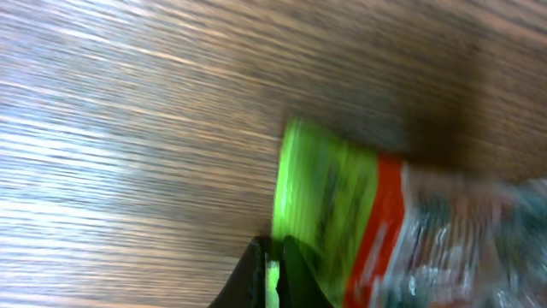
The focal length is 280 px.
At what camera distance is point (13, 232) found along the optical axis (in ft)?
0.27

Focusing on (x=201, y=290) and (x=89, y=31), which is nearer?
(x=89, y=31)

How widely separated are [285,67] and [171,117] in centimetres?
3.4

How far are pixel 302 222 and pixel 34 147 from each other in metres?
0.08

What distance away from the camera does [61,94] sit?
2.70 inches

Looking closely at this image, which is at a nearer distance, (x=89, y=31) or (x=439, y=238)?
(x=89, y=31)

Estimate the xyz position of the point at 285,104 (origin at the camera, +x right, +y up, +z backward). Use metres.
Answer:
(0.003, 0.014, -0.078)

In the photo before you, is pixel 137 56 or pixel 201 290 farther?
pixel 201 290

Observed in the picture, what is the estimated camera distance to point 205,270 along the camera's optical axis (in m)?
0.10

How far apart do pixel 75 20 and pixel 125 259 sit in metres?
0.07

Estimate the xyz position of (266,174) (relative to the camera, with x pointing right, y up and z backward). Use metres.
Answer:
(-0.002, -0.006, -0.086)

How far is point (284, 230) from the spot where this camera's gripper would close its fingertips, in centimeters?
1.1

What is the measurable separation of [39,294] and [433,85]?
0.471ft

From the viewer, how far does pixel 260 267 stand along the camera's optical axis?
7.4cm

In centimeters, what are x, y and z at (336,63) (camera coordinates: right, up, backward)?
(1.7, 2.5, -7.5)

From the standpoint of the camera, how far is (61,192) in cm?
7.9

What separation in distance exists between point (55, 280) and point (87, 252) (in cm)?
1.6

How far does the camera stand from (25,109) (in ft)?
0.23

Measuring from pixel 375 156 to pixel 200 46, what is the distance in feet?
0.20

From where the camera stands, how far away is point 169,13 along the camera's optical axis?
0.07 m

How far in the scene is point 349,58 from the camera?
0.07m

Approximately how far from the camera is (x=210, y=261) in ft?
0.32

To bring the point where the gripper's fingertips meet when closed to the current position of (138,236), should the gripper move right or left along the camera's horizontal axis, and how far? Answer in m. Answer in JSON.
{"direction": "left", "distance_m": 0.042}

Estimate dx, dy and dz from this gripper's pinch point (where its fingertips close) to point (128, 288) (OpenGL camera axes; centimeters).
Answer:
(-5.0, -1.3, -0.1)
